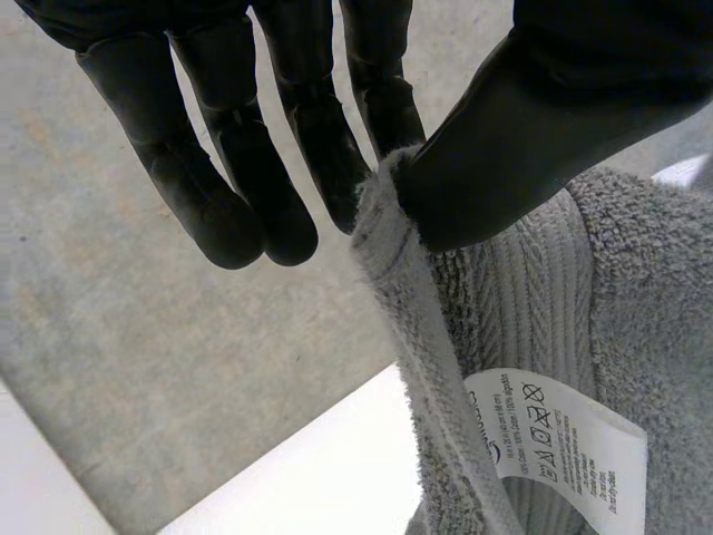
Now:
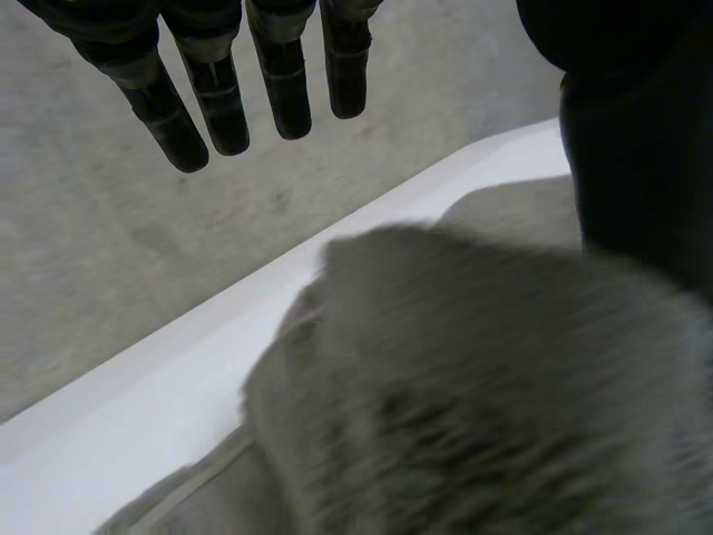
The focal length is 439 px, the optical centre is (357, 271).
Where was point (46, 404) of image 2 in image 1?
[360, 392]
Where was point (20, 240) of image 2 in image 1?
[339, 286]
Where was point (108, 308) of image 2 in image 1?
[388, 329]
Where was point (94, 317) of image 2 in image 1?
[380, 335]
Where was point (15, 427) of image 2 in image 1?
[348, 406]
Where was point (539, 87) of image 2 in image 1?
out of view
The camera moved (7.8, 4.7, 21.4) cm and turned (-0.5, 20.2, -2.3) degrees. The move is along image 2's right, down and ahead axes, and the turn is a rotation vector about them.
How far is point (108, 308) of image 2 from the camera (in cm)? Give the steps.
Match in image 1: (388, 329)
Lens distortion: small
Without the rotation = (388, 329) rotated by (0.5, -20.2, 2.3) degrees = (227, 325)
Shift in x = 227 - 108 = 119 px
Pixels from centre = 227 - 357 = -130 px
Depth = (focal length * move right - pixels from centre * move ahead) / shift = (439 * 7.8 - (-130) * 21.4) / 119 = (3424.2 - (-2782)) / 119 = 6206.2 / 119 = 52.2 cm
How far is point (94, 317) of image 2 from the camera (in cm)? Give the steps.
Match in image 1: (380, 335)
Lens distortion: small
Without the rotation = (380, 335) rotated by (0.5, -20.2, 2.3) degrees = (219, 332)
Shift in x = 219 - 94 = 125 px
Pixels from centre = 219 - 357 = -138 px
Depth = (focal length * move right - pixels from centre * move ahead) / shift = (439 * 7.8 - (-138) * 21.4) / 125 = (3424.2 - (-2953.2)) / 125 = 6377.4 / 125 = 51.0 cm
